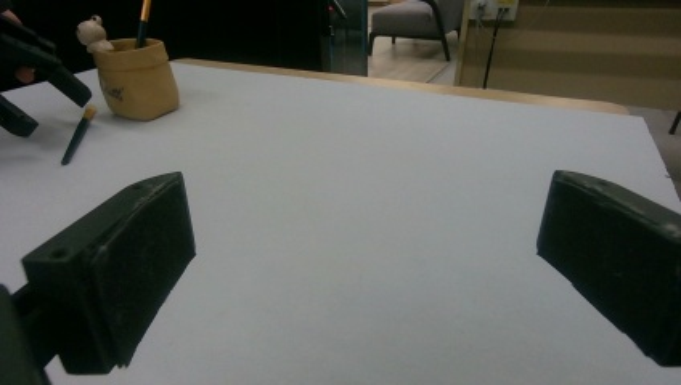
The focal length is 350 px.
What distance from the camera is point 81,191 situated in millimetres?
280

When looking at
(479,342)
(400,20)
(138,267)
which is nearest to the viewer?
(138,267)

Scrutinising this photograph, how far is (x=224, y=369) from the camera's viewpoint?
0.496 ft

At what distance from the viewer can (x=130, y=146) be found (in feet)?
1.138

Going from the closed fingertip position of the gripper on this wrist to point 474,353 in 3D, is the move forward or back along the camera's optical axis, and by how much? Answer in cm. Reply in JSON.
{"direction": "forward", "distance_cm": 3.8}

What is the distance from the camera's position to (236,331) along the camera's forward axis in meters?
0.167

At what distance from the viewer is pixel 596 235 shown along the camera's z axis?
0.072 m

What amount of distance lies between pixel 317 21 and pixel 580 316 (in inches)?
64.23

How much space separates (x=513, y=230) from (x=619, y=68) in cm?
146.6

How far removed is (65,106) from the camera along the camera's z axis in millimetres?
458

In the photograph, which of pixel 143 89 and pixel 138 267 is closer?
pixel 138 267

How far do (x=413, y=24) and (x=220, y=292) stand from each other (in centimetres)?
350.1

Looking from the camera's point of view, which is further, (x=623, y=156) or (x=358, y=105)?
(x=358, y=105)

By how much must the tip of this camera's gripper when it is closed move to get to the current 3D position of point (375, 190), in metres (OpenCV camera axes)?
(0.017, -0.008, 0.149)

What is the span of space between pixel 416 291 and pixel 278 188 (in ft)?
0.446

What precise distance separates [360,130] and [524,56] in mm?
1334

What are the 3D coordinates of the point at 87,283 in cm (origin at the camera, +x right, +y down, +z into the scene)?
(-4.1, 1.5, 5.6)

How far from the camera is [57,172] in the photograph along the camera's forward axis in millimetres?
309

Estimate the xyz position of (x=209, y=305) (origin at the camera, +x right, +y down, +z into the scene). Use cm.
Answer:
(-6.8, 5.9, 18.1)

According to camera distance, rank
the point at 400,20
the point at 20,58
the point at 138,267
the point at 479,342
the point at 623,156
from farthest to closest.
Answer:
the point at 400,20 > the point at 20,58 > the point at 623,156 > the point at 479,342 > the point at 138,267

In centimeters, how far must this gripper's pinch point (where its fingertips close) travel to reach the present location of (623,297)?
6.6

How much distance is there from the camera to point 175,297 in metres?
0.187

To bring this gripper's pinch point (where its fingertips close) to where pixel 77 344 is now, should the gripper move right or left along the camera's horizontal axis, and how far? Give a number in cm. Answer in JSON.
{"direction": "left", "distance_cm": 5.3}

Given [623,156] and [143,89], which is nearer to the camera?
[623,156]

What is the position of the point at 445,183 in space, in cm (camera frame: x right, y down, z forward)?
(7.9, -0.6, 26.3)

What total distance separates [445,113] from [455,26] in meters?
3.609

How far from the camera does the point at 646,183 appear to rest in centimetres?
24.8
